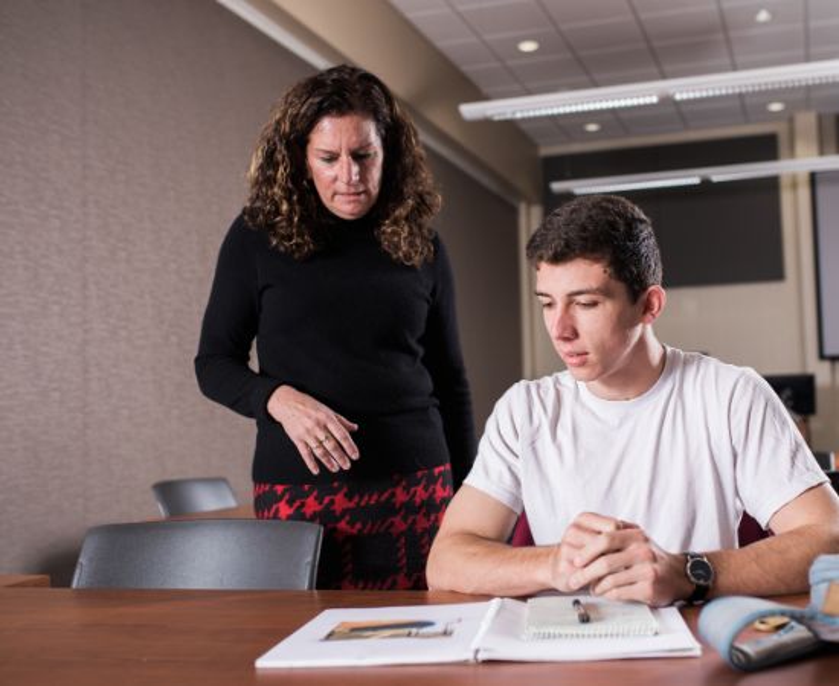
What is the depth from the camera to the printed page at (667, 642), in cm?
110.4
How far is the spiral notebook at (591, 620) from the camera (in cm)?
122.9
